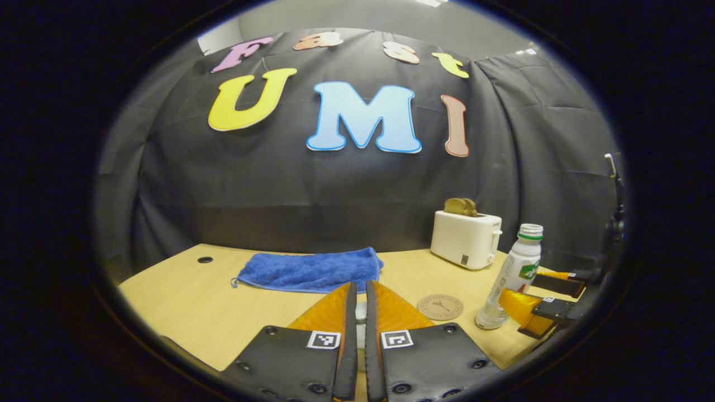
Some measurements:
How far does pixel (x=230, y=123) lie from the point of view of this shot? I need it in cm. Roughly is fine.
approximately 44 cm
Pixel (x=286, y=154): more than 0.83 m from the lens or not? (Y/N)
N
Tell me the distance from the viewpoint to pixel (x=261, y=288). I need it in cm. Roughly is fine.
approximately 32 cm
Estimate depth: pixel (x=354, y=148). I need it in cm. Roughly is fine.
approximately 58 cm
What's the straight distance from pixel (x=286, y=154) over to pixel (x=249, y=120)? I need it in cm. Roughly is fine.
approximately 21 cm
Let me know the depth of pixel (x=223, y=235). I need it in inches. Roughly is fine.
approximately 20 in
